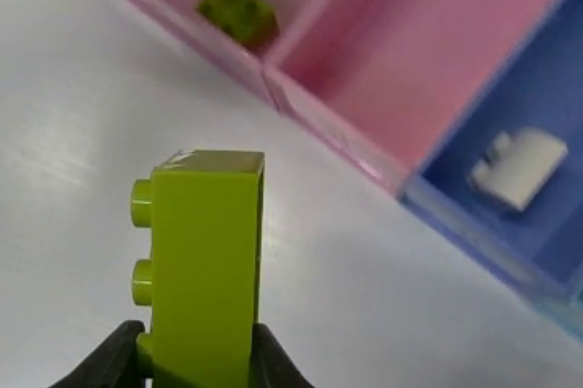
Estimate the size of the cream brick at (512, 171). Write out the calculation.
Actual size ≈ 3.4 cm
Edge pixels: (493, 196), (544, 131)
Size in pixels = √((544 - 493)² + (196 - 131)²) = 83 px
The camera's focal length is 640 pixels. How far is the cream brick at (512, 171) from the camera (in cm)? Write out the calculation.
Distance = focal length × actual size / size in pixels = 640 × 3.4 / 83 = 26.2 cm
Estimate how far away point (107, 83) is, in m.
0.354
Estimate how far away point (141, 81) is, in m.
0.351
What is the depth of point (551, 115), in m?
0.307
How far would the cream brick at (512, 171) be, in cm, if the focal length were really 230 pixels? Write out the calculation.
Distance = focal length × actual size / size in pixels = 230 × 3.4 / 83 = 9.4 cm
